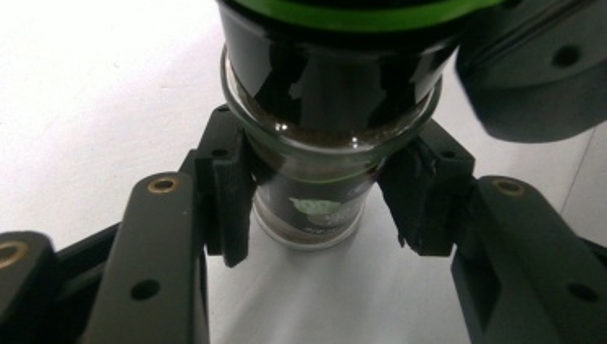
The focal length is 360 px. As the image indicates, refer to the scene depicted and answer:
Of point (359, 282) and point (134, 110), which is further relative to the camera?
point (134, 110)

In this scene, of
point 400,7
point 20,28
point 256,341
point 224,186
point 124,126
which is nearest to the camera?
point 400,7

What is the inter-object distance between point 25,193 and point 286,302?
109 mm

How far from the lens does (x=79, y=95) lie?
0.153 metres

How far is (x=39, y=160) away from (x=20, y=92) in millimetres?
39

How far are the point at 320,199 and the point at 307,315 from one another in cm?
6.0

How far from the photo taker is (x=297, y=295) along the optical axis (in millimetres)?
122

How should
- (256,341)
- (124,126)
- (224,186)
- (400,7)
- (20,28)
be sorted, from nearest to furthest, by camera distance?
1. (400,7)
2. (224,186)
3. (256,341)
4. (124,126)
5. (20,28)

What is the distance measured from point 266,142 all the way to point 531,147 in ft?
0.454

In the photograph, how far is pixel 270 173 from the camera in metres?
0.075

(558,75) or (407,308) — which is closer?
(558,75)

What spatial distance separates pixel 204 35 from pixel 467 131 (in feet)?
0.430

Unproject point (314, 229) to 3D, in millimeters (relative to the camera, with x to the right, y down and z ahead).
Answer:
(3, 16, 98)

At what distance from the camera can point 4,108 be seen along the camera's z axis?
14.9 centimetres

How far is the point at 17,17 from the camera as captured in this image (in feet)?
0.562

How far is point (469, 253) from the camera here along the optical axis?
6.1cm

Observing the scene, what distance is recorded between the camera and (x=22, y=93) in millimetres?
152

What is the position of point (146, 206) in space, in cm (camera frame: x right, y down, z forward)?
(-2.5, 0.5, 5.5)

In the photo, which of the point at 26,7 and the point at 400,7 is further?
the point at 26,7

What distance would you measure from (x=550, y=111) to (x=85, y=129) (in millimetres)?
159

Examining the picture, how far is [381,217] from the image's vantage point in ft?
0.446

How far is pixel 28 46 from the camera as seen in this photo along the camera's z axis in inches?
6.45

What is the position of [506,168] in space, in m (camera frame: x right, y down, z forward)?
(0.083, -0.001, 0.147)
